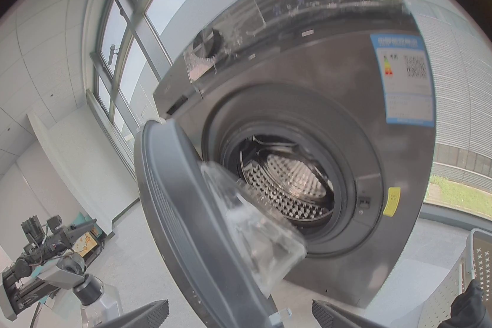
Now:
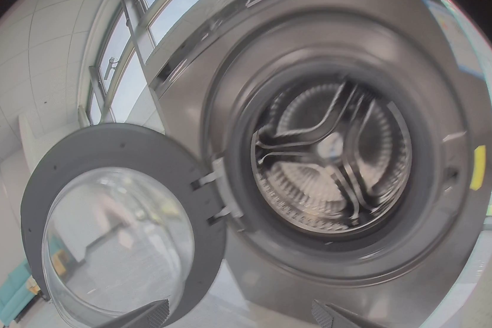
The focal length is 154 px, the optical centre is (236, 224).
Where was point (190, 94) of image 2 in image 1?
[192, 130]
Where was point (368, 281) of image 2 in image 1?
[315, 256]
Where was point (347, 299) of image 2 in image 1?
[306, 266]
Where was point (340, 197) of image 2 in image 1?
[319, 187]
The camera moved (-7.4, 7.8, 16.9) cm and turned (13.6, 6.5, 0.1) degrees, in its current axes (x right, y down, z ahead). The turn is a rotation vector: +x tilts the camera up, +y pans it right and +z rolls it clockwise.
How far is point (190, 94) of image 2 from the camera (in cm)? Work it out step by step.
Match in image 1: (192, 130)
Lens distortion: too large to triangulate
Estimated depth ≈ 22.1 cm
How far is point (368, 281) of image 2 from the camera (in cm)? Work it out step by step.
Match in image 1: (315, 256)
Lens distortion: too large to triangulate
Estimated depth ≈ 22.5 cm
